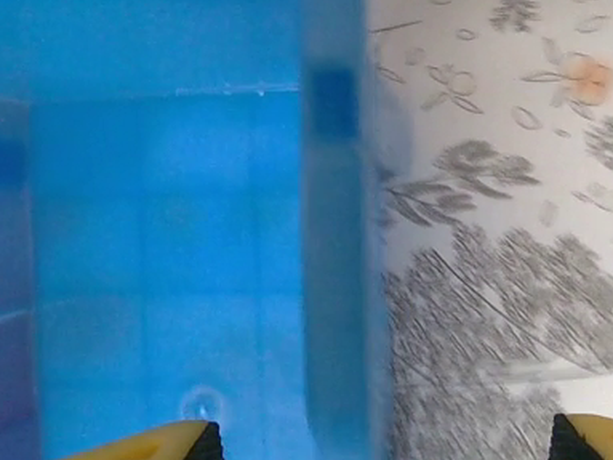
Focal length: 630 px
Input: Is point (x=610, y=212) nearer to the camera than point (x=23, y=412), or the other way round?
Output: Point (x=610, y=212)
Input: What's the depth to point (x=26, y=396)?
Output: 9.3 inches
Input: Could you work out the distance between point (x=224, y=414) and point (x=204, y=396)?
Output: 0.4 inches
